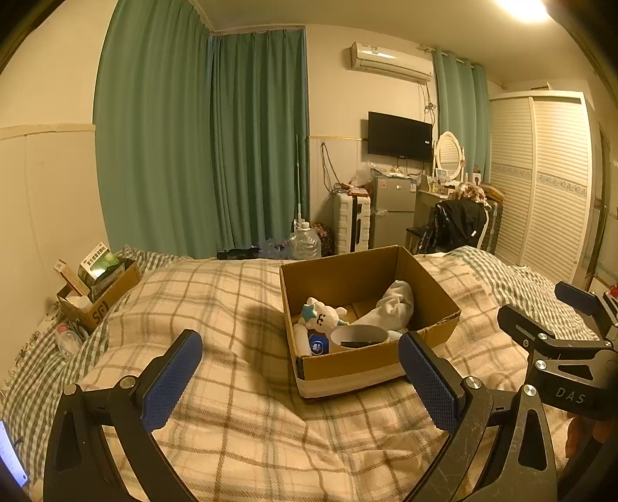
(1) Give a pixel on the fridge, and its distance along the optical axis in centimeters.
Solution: x=391, y=211, 193.4 centimetres
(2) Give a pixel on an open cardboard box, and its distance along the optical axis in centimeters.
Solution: x=347, y=371, 24.3 centimetres
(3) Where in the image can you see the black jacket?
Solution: x=456, y=224
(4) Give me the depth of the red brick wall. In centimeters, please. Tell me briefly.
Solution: The camera can't see the red brick wall from here.
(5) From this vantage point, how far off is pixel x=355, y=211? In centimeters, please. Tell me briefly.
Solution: Somewhere near 188.9 centimetres.
